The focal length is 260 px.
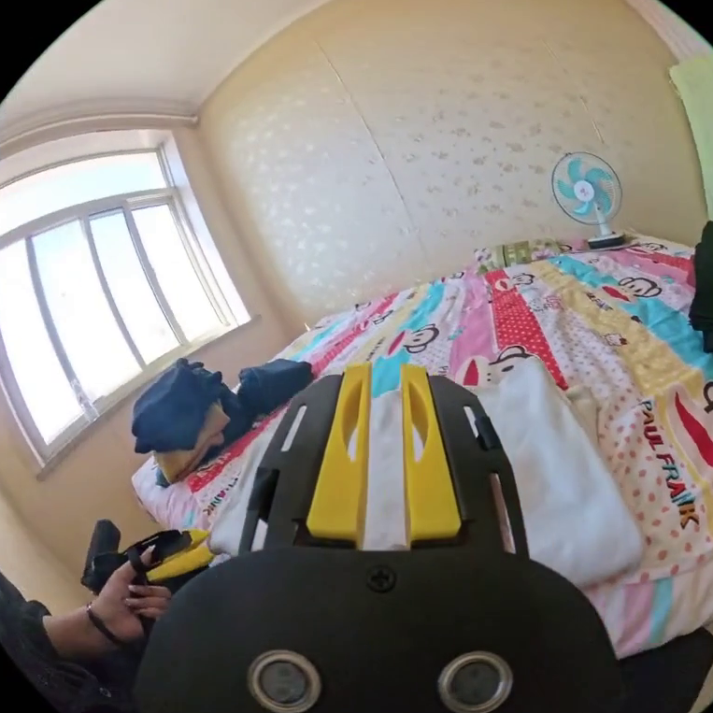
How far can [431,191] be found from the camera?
1.450 metres

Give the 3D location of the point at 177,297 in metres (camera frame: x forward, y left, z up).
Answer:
(1.782, 1.414, 0.480)

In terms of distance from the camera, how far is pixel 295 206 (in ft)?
6.027

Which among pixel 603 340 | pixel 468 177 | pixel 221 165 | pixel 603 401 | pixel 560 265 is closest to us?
pixel 603 401

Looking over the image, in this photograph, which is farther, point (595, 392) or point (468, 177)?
point (468, 177)

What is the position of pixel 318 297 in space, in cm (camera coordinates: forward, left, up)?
(211.6, 31.7, 48.3)

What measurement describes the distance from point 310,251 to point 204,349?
42.35 inches

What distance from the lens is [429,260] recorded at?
1644 mm

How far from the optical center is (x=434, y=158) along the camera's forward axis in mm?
1348

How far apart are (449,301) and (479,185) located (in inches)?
35.45

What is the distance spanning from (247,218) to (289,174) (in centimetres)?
55.1

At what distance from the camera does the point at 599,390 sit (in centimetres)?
26.9

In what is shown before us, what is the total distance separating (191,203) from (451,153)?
2062 mm

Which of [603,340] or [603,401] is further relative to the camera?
[603,340]

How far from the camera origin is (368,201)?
163.3 centimetres

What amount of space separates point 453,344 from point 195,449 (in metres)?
0.754

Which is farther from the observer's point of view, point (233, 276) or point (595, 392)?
point (233, 276)

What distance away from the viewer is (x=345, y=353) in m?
0.985

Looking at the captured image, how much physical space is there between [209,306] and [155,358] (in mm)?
633

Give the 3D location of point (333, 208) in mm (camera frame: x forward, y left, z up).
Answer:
(1743, 184, 1069)

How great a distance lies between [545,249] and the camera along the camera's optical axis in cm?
110.8

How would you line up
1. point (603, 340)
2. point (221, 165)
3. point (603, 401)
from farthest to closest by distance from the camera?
point (221, 165) > point (603, 340) > point (603, 401)

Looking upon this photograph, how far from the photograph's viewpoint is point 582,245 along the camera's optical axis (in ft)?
3.464
